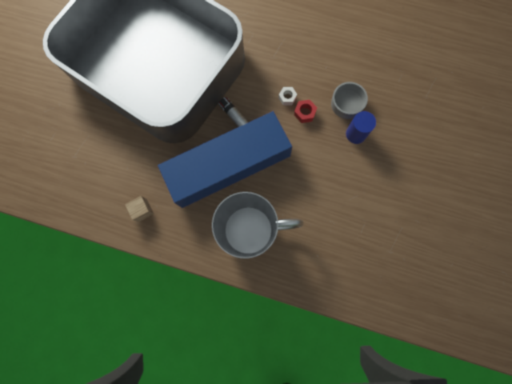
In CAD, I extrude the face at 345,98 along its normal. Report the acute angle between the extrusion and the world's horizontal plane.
90°.
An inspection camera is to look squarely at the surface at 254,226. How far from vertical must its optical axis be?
0°.
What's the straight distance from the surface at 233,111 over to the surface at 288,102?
4 in.
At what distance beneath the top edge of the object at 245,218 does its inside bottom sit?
3 in.
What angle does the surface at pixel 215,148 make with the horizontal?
0°.
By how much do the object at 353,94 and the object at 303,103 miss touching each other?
1 in.
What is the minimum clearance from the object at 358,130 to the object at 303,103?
2 in.
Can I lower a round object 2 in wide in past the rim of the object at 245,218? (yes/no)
Yes.
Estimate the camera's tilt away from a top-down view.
11°.
